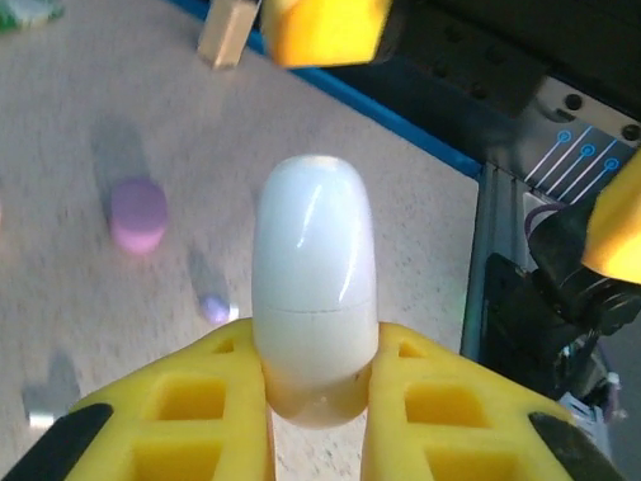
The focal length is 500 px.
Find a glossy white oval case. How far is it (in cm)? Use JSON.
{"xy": [315, 253], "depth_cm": 7.2}
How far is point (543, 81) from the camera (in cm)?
16.5
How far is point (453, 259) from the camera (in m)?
0.508
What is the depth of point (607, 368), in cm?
47.0
